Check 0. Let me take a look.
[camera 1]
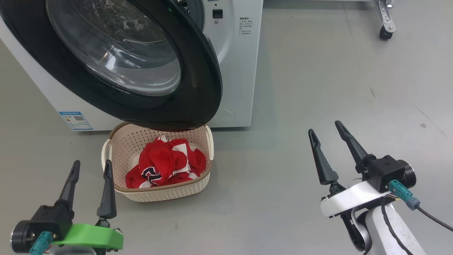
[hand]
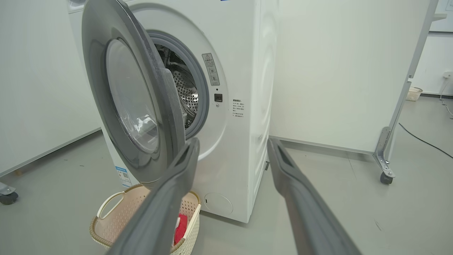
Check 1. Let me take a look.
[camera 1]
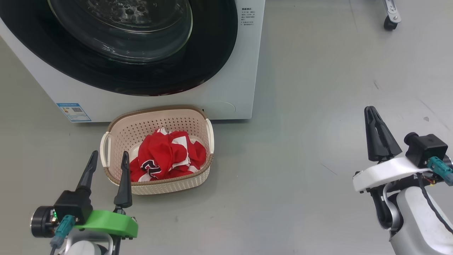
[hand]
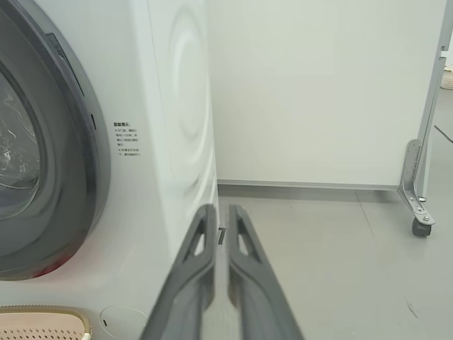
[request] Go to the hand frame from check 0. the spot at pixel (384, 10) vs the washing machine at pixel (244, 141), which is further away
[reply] The spot at pixel (384, 10).
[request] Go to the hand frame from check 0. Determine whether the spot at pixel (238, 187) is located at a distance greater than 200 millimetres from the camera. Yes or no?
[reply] Yes.
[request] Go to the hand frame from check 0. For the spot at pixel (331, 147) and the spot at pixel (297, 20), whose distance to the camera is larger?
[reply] The spot at pixel (331, 147).
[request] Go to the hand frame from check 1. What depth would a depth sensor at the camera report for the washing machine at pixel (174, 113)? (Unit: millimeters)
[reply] 485 millimetres.
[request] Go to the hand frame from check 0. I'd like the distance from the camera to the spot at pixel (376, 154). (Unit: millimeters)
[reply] 890 millimetres.
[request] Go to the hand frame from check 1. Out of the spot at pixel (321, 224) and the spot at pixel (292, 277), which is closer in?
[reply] The spot at pixel (292, 277).
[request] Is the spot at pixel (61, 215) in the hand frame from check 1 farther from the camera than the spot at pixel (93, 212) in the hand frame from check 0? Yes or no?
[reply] No.
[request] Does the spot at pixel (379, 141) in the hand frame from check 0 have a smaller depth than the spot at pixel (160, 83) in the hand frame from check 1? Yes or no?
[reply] No.
